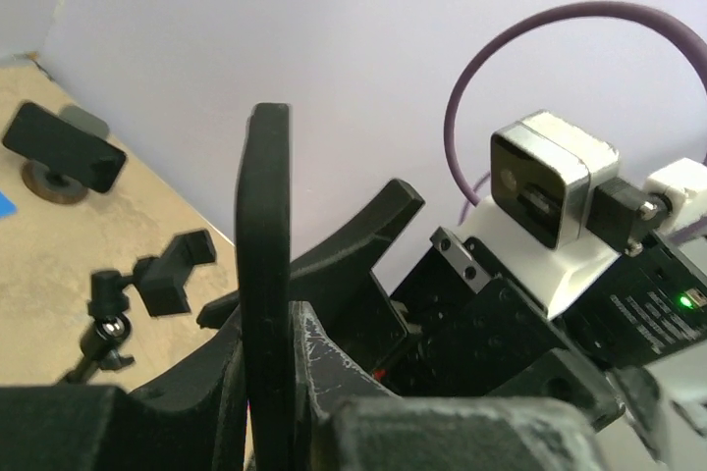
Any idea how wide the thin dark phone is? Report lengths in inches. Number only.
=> 2.6
